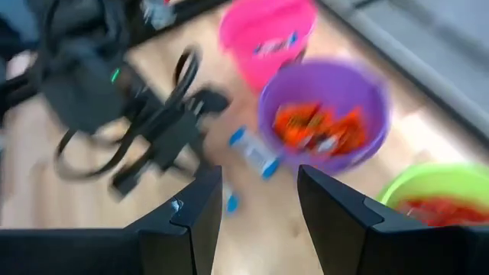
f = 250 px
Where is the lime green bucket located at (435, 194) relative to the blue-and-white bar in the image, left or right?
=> Right.
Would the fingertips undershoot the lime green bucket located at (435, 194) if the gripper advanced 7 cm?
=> Yes.
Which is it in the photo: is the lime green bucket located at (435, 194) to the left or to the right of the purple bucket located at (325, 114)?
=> Right.
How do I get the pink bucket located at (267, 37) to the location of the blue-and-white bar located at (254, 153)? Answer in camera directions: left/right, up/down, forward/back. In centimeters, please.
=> Left: 2.9 cm, down: 21.3 cm, back: 7.3 cm.
